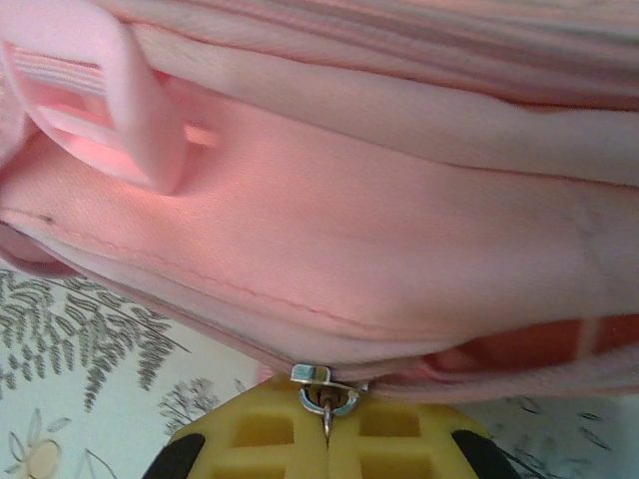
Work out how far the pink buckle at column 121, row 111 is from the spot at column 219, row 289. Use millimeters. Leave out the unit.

33

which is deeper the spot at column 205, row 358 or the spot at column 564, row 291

spot at column 205, row 358

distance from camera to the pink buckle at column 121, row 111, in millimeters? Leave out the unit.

62

